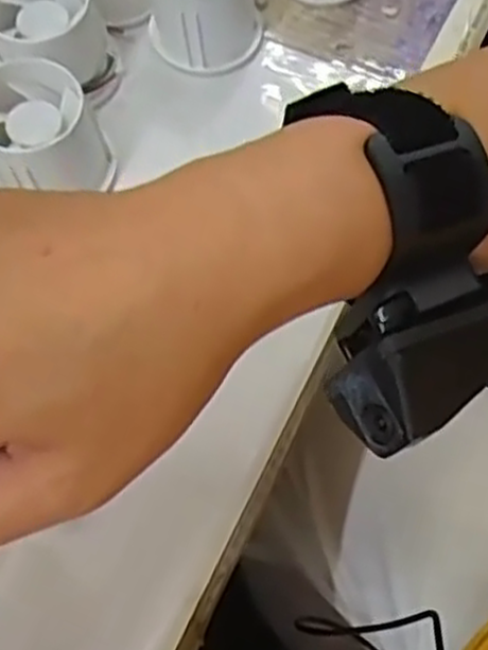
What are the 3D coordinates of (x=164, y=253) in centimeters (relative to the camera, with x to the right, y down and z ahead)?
(-1.7, -1.6, 18.3)

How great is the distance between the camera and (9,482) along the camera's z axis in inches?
7.61

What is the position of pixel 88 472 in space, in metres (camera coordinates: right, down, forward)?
(-0.034, 0.033, 0.189)

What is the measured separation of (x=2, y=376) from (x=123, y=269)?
0.03m

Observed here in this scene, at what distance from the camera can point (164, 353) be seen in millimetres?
181

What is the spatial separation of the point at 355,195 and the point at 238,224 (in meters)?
0.03

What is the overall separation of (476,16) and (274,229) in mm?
319

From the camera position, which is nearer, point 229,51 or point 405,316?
point 405,316

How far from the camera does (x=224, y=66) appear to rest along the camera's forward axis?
43.0 centimetres

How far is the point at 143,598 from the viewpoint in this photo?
0.33 metres

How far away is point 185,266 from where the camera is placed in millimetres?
183

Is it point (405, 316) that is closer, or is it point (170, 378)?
point (170, 378)

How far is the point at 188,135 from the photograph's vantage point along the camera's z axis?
412mm

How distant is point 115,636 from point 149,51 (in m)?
0.29

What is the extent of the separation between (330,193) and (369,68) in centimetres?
26.6

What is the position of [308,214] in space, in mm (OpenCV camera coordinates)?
(16, -26, 191)

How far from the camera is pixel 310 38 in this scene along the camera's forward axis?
1.453ft

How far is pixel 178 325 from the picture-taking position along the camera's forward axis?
0.597ft

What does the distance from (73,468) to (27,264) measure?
4.6 cm

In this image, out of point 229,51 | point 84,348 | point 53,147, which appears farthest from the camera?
point 229,51

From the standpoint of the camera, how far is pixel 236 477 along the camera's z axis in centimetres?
33.1

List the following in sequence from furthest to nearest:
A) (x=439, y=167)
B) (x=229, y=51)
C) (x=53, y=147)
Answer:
(x=229, y=51) > (x=53, y=147) > (x=439, y=167)

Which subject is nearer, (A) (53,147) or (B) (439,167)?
(B) (439,167)
